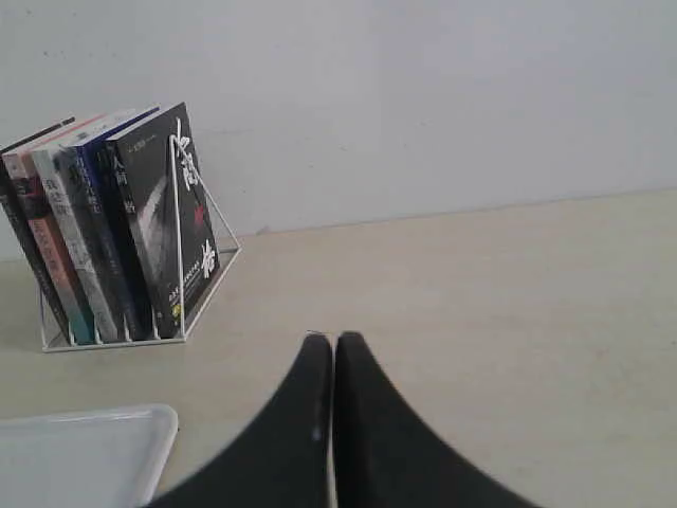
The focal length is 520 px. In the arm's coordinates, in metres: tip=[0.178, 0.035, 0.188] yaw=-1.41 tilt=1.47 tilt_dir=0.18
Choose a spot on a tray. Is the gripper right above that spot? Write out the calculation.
Tray: pixel (74, 456)
Spot straight below the gripper: below the picture
Offset right in the picture ≈ -0.242 m
Offset up in the picture ≈ 0.190 m
Picture right, in the arm's axes = (cos(yaw), sin(yaw)) = (cos(-1.41), sin(-1.41)) = (0.160, -0.987)
Picture up, in the arm's axes = (-sin(yaw), cos(yaw)) = (0.987, 0.160)
Move = offset right × picture right + offset up × picture up = -0.242 × (0.160, -0.987) + 0.190 × (0.987, 0.160) = (0.149, 0.269) m
Goal = tip + move = (0.178, 0.035) + (0.149, 0.269) = (0.327, 0.304) m
Length of the move = √(0.149² + 0.269²) = 0.308 m
Lined up (within 0.02 m)? 0.308 ≥ 0.02, so no
